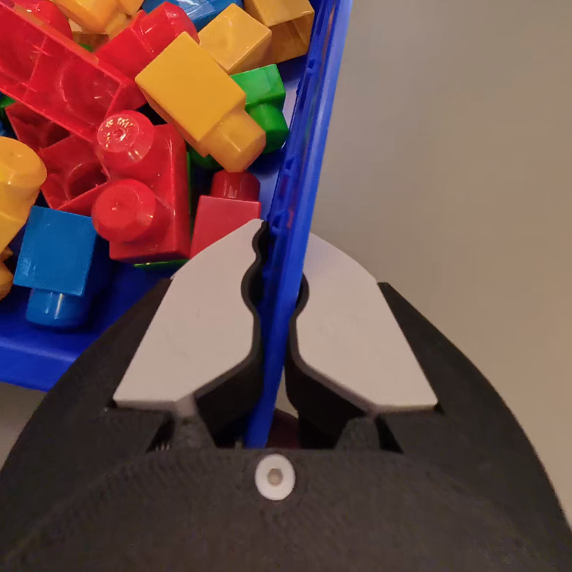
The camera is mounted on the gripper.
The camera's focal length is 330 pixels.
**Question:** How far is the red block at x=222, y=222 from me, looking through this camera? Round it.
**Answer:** 6in

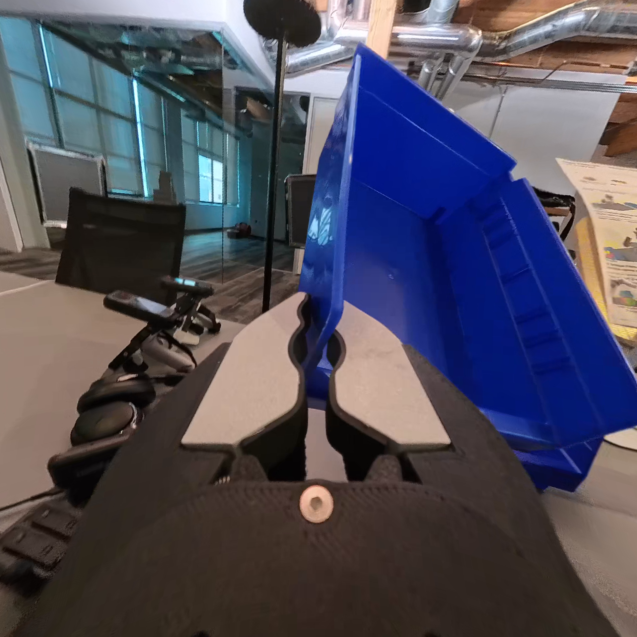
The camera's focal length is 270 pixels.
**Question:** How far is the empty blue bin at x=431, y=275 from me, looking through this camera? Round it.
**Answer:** 12in

